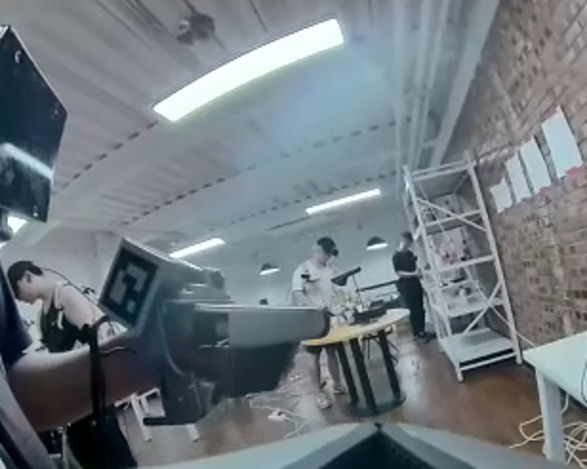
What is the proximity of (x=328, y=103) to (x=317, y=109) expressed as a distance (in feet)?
0.48

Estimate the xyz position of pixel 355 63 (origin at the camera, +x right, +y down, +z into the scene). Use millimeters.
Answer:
(477, -1550, 2411)

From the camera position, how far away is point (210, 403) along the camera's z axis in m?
0.22

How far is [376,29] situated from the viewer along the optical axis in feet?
6.62

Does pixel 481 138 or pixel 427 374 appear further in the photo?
pixel 427 374

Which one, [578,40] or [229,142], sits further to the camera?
[229,142]

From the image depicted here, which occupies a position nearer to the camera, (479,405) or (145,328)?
(145,328)

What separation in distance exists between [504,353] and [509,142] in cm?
178.6

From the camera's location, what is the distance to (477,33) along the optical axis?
146.4 cm

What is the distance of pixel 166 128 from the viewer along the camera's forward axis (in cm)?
278.9

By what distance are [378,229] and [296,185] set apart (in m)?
1.53

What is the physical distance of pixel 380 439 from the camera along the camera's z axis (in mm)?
85

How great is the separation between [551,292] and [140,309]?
194.6cm

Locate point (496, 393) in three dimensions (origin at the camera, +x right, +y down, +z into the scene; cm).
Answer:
(141.1, 115.0, 151.0)

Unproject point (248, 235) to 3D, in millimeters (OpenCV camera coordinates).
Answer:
(-757, 12, 5015)

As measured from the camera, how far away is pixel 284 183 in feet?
13.25

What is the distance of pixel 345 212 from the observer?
4699mm

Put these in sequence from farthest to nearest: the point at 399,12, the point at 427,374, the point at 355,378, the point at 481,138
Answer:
1. the point at 355,378
2. the point at 427,374
3. the point at 481,138
4. the point at 399,12

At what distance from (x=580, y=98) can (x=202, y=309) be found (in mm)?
1431

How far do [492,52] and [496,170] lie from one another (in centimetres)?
83.9

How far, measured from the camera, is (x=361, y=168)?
395.8 centimetres

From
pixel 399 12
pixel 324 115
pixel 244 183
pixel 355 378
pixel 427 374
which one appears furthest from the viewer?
pixel 244 183

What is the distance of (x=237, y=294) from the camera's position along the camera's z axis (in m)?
5.22
